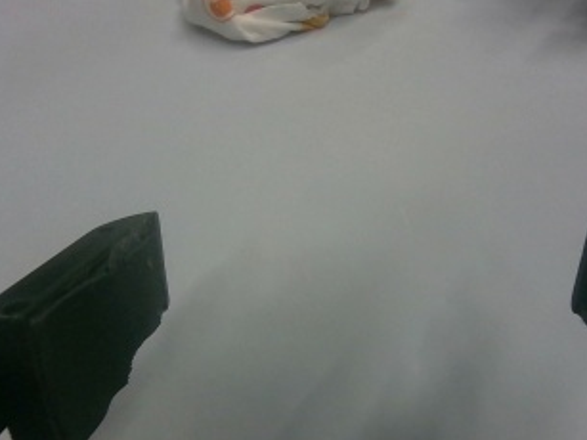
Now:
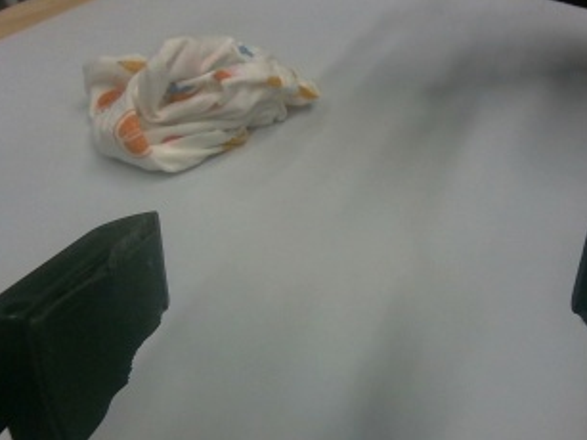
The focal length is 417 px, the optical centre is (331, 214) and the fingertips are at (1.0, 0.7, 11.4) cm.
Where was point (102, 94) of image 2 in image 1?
out of view
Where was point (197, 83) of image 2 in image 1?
out of view
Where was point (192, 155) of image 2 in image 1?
[273, 27]
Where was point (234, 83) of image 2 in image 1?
out of view
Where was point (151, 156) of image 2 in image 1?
[235, 20]
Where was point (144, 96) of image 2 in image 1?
out of view
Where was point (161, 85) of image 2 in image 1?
out of view
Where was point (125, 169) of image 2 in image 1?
[207, 37]
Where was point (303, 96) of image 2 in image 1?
out of view
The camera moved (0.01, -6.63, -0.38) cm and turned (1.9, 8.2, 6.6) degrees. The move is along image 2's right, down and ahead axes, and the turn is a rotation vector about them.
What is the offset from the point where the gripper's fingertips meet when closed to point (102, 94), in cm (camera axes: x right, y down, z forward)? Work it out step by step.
In image 1: out of view, so can't triangulate
Estimated depth ≈ 29.5 cm
Right of the camera ≈ -16.4 cm
Down from the camera ≈ -8.6 cm
Offset = (right, down, depth) - fingertips = (-16.4, -8.6, 29.5) - (1.0, 0.7, 11.4) = (-17.4, -9.3, 18.1) cm
If I closed now, would that point be between the fingertips? no
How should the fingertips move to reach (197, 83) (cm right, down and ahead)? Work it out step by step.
In image 1: out of view, so can't triangulate
Estimated depth ≈ 25.3 cm
Right of the camera = (x - centre x) * depth / focal length = (197 - 331) * 25.3 / 417 = -8.1 cm
Down from the camera = (y - centre y) * depth / focal length = (83 - 214) * 25.3 / 417 = -7.9 cm
Offset = (right, down, depth) - fingertips = (-8.1, -7.9, 25.3) - (1.0, 0.7, 11.4) = (-9.1, -8.6, 13.9) cm
If I closed now, would that point be between the fingertips? no
